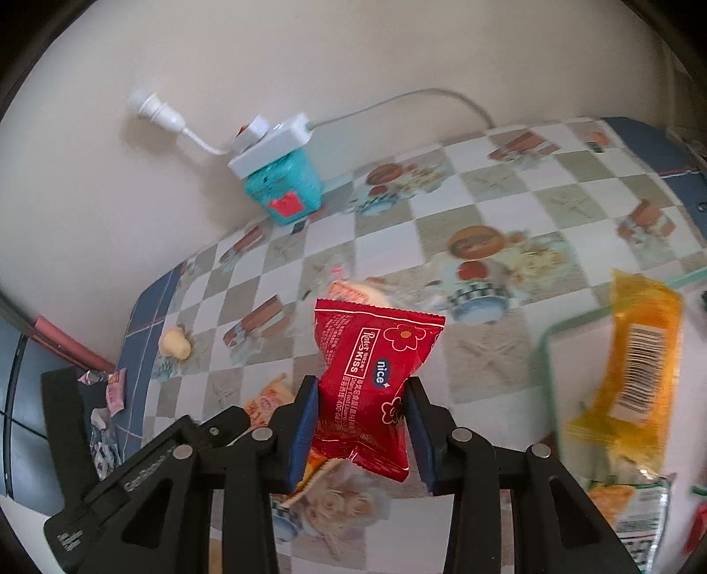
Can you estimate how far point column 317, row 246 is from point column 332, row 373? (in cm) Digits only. 21.9
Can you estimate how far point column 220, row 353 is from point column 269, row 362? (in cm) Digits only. 8.7
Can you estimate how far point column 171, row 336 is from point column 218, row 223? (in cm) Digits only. 22.9
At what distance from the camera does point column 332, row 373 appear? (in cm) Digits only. 11.8
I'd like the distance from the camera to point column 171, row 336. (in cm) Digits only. 30.7
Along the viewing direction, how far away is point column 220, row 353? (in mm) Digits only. 293
